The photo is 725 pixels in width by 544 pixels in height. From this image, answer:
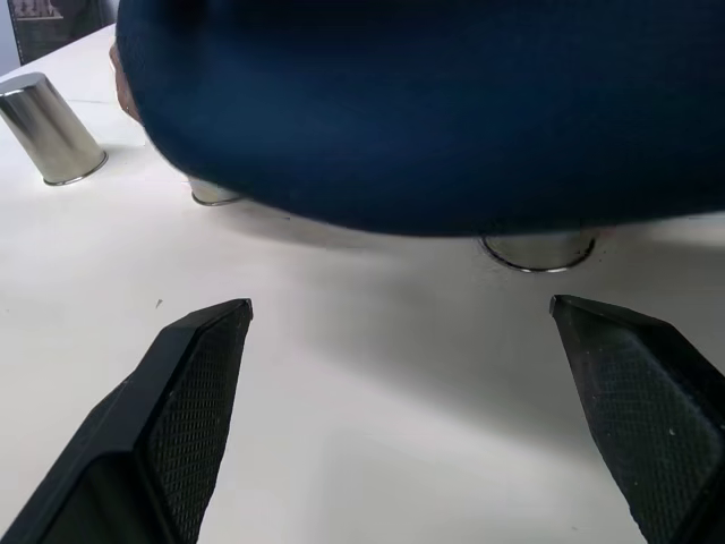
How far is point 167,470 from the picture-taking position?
6.1 centimetres

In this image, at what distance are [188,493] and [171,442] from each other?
1.1 cm

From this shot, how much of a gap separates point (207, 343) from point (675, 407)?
0.073m

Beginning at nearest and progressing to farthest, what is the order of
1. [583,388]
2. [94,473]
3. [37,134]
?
[94,473] → [583,388] → [37,134]

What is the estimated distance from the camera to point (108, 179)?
381 mm

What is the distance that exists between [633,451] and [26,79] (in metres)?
0.460

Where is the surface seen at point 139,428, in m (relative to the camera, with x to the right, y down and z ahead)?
(-0.028, 0.021, 0.058)

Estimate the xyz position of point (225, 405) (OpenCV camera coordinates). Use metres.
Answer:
(-0.025, 0.026, 0.086)

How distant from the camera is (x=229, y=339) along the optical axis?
0.293ft

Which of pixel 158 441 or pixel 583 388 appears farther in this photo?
pixel 583 388

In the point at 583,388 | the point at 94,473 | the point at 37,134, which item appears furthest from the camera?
the point at 37,134

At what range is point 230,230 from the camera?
11.56 inches

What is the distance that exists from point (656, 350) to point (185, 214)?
30.5 centimetres

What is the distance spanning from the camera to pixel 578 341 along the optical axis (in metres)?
0.092

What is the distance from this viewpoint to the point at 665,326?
0.076 m

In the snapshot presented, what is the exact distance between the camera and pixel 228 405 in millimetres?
88

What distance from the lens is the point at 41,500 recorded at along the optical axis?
5.3 cm

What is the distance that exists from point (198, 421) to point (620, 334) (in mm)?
73

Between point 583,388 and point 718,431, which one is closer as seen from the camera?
point 718,431

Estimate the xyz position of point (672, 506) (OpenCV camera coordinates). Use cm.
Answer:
(4.5, 3.4, 6.3)

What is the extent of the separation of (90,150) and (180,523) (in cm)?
41.8

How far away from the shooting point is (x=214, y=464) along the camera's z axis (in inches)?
3.09
